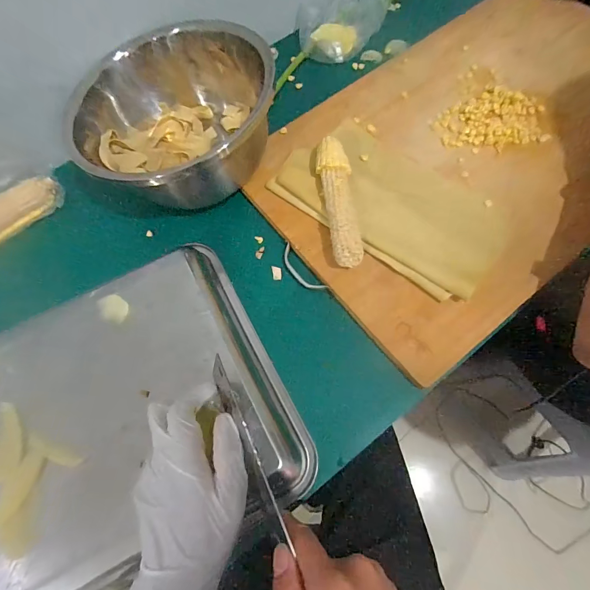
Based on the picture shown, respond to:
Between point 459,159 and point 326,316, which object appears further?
point 459,159

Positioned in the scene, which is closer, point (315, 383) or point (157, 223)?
point (315, 383)

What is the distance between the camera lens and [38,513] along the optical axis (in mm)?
333

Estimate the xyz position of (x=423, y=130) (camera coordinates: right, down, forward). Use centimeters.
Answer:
(19.4, -24.9, 52.7)

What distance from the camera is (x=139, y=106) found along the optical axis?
1.699 ft

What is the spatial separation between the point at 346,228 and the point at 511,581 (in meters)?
1.239

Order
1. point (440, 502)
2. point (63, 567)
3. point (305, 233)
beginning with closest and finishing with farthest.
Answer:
1. point (63, 567)
2. point (305, 233)
3. point (440, 502)

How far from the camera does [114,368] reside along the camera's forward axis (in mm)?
384

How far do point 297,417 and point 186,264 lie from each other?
0.229 m

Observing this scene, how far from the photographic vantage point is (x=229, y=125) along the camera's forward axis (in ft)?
1.824

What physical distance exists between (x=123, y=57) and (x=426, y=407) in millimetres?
1125

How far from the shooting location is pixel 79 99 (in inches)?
18.84

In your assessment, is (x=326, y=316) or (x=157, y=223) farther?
(x=157, y=223)

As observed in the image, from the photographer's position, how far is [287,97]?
60.5 centimetres

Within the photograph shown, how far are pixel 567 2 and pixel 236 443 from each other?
0.930m

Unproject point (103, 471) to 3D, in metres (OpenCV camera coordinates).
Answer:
(-0.189, 0.175, 0.344)

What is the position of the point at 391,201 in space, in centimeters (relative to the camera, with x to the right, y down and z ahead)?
(13.0, -12.5, 47.0)

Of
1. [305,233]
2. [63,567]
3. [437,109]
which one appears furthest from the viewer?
[437,109]

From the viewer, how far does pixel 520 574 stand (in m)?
1.002

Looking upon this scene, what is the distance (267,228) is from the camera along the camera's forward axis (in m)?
0.488

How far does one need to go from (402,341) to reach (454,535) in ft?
3.369

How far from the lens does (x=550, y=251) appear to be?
442 mm

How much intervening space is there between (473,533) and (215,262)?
1.145 m
